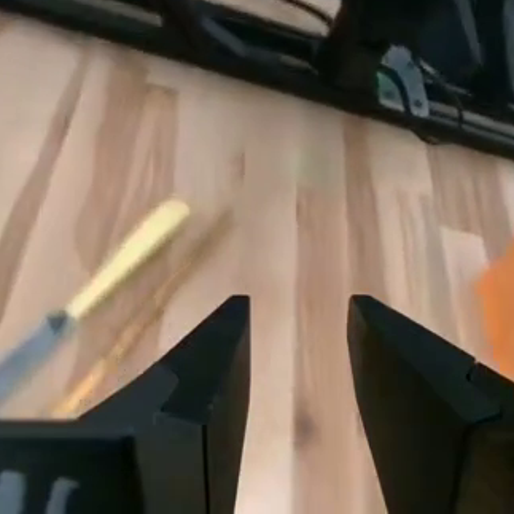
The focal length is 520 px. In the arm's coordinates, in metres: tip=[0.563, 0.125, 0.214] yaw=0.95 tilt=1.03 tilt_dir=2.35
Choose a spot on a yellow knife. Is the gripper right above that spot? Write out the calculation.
Yellow knife: pixel (80, 311)
Spot straight below the gripper: (163, 495)
Offset right in the picture ≈ -0.060 m
Offset up in the picture ≈ 0.091 m
Picture right, in the arm's axes = (cos(yaw), sin(yaw)) = (cos(0.95), sin(0.95)) = (0.582, 0.813)
Picture up, in the arm's axes = (-sin(yaw), cos(yaw)) = (-0.813, 0.582)
Move = offset right × picture right + offset up × picture up = -0.060 × (0.582, 0.813) + 0.091 × (-0.813, 0.582) = (-0.109, 0.004) m
New position = tip + move = (0.563, 0.125) + (-0.109, 0.004) = (0.454, 0.129) m
Length of the move = √((-0.109)² + 0.004²) = 0.109 m
Lined up (within 0.02 m)? 0.109 ≥ 0.02, so no
